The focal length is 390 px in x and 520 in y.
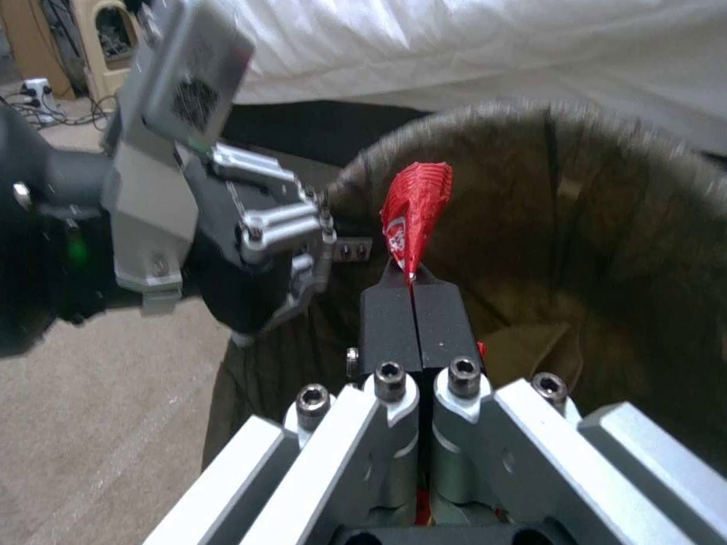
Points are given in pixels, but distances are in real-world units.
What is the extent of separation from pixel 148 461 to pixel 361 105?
0.589m

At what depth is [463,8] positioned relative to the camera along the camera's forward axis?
53.6cm

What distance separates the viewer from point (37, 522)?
1.629ft

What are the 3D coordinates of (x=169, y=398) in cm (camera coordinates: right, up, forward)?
(-30.0, -14.6, 60.2)

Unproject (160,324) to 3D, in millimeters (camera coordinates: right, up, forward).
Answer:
(-374, -72, 715)

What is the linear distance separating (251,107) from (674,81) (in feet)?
2.795

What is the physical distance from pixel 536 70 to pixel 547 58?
0.034m

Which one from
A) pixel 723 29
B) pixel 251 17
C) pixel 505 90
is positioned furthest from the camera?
pixel 251 17

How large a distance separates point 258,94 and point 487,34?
0.554 m

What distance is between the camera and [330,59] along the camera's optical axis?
717mm

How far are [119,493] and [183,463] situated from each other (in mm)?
79

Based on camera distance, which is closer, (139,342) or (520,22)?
(520,22)

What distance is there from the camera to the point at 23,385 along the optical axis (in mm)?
661

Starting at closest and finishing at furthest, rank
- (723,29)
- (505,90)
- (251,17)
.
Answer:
(723,29) → (505,90) → (251,17)

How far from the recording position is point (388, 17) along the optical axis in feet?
2.015

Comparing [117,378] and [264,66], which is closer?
[117,378]

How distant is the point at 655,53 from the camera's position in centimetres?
46.4

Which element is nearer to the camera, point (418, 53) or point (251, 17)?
point (418, 53)

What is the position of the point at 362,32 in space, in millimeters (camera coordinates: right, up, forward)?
(-2, 304, 648)

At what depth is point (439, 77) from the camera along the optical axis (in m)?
0.613

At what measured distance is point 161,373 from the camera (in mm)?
639

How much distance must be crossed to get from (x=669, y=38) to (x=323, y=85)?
21.62 inches

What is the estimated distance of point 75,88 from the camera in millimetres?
2087
